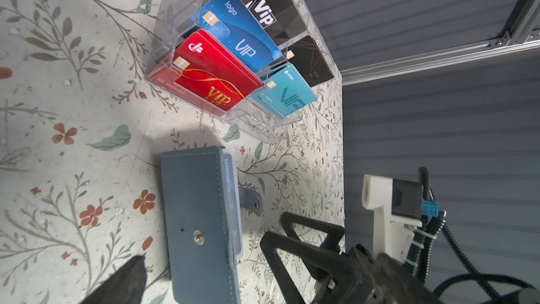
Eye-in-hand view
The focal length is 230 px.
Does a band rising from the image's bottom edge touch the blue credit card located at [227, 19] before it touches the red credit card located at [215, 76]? no
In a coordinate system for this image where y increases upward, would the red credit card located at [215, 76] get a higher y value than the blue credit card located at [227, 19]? no
